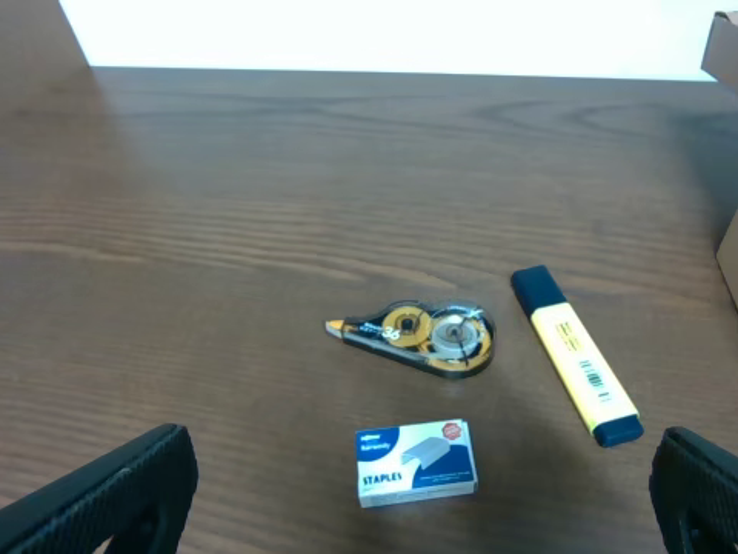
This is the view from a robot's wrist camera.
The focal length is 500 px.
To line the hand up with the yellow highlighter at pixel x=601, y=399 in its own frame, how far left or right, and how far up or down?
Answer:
Right: 89 millimetres, down: 88 millimetres.
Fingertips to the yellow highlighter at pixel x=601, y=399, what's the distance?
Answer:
Around 175 millimetres.
